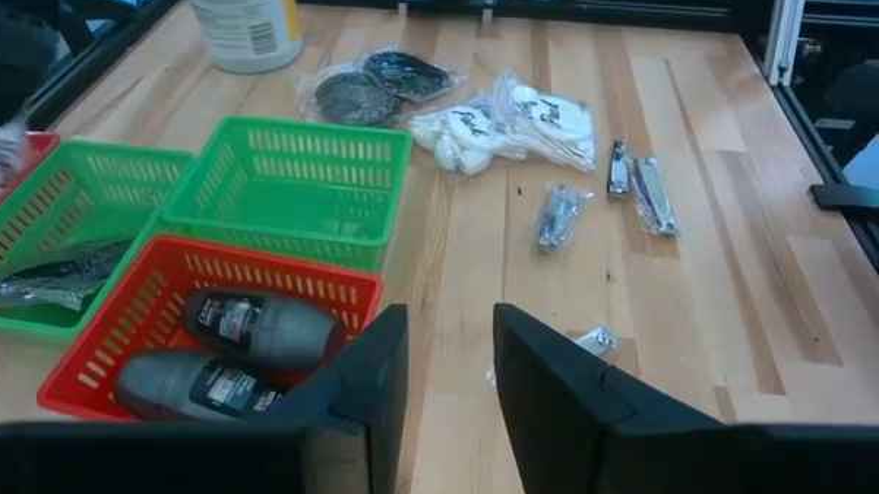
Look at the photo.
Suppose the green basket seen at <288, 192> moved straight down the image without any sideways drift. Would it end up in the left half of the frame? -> yes
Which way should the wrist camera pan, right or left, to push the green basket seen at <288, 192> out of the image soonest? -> right
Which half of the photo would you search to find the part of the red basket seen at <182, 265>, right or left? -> left
